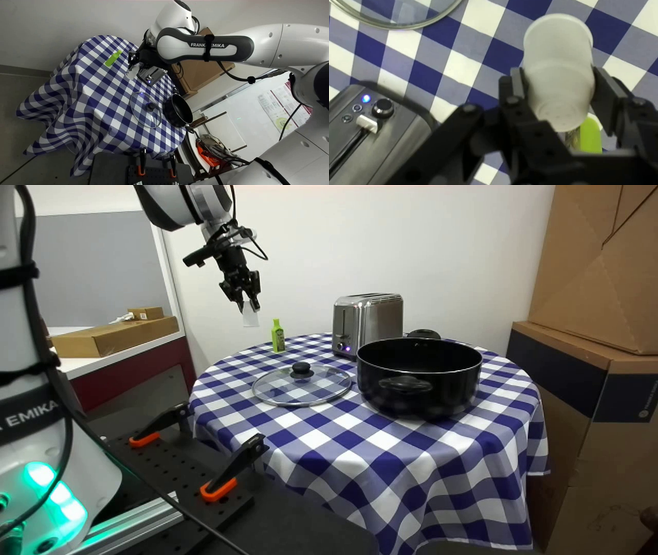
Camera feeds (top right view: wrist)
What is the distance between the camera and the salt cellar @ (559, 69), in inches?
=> Around 5.8 in
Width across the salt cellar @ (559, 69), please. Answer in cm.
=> Around 3.7 cm
